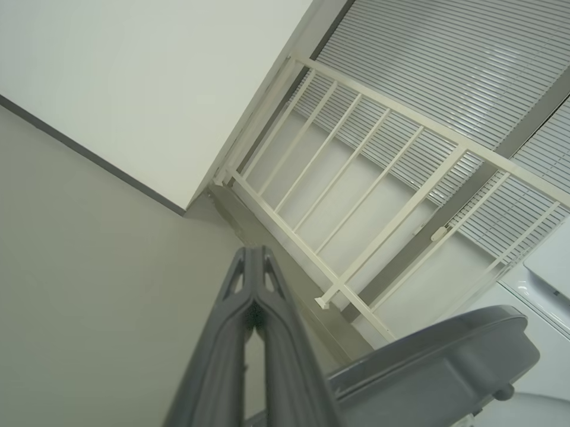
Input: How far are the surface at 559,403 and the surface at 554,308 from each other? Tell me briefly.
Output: I get 115 millimetres.
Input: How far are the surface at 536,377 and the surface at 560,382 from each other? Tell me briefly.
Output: I get 25 millimetres.
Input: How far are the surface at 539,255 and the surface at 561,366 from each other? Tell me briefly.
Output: I get 137 millimetres.
